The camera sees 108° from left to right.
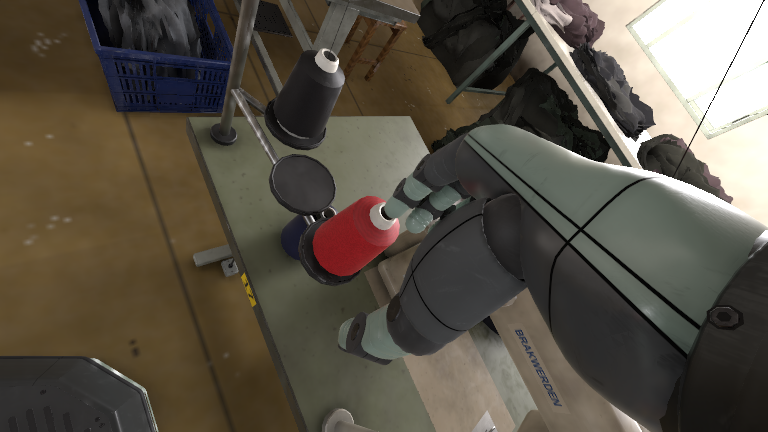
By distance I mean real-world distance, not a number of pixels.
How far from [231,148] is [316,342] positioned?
35.2 centimetres

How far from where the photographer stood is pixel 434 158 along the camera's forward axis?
0.586 feet

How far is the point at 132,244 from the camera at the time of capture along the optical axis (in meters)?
0.96

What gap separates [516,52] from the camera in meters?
2.77

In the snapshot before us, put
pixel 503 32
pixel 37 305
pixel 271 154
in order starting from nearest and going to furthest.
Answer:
pixel 271 154, pixel 37 305, pixel 503 32

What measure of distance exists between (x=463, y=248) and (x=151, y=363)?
1167 mm

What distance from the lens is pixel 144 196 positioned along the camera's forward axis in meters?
1.04

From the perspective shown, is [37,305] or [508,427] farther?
[37,305]

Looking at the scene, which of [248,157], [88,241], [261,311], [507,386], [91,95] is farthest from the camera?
[91,95]

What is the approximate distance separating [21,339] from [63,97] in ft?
2.71

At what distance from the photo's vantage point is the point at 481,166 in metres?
0.11

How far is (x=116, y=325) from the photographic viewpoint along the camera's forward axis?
0.86 metres

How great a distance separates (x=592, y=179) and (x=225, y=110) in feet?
1.59

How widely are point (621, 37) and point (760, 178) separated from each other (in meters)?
1.92

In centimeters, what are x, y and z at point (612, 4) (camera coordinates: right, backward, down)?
(251.3, -311.6, -232.6)

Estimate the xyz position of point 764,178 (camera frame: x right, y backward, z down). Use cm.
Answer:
(356.3, -265.3, -35.1)

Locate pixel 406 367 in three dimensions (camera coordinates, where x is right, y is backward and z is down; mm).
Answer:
(40, -501, 268)

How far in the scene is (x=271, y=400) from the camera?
3.284ft

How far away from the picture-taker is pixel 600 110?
1810 mm

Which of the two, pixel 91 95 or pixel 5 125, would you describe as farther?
pixel 91 95

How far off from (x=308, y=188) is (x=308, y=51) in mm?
167

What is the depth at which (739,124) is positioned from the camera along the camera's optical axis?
2715mm

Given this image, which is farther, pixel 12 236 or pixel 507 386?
pixel 12 236
